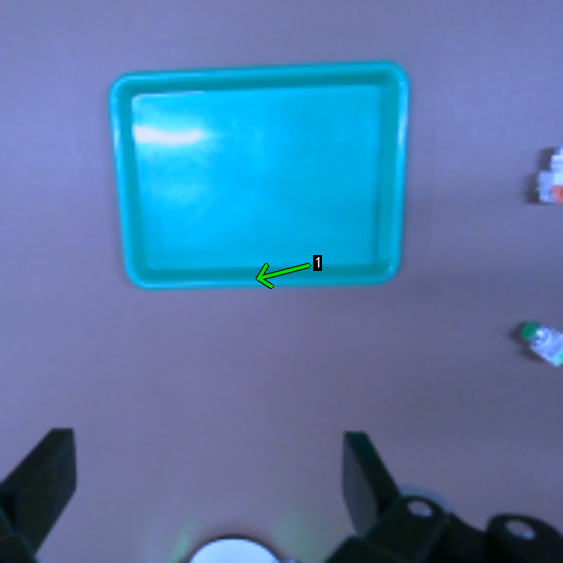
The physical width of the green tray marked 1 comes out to 0.34 m.
